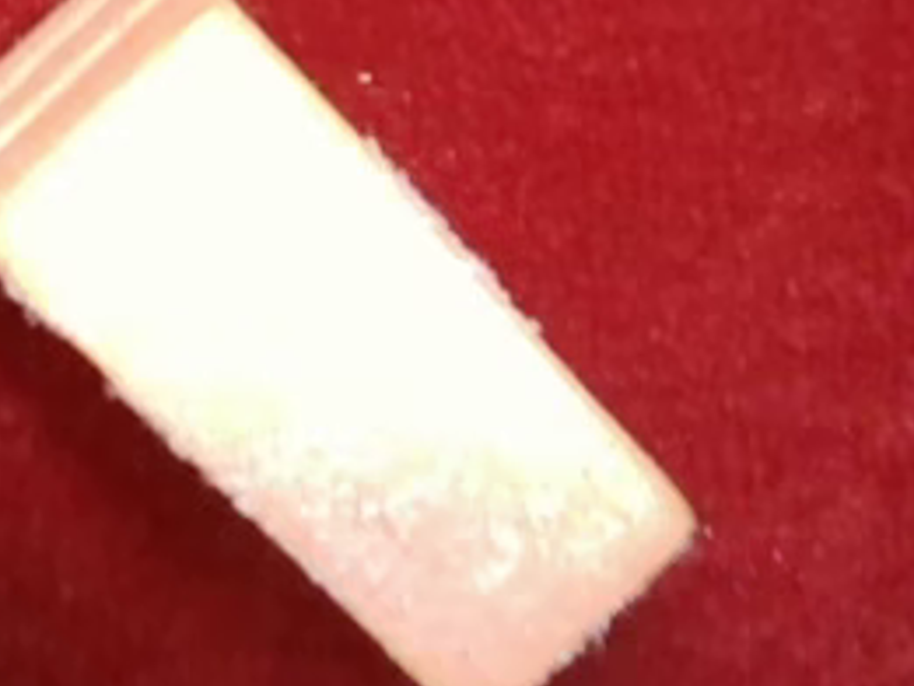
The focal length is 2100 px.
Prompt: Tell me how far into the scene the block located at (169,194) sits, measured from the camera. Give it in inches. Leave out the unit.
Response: 6.2

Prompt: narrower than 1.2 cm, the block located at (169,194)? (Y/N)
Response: N

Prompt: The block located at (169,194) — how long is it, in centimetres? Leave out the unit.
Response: 7.0

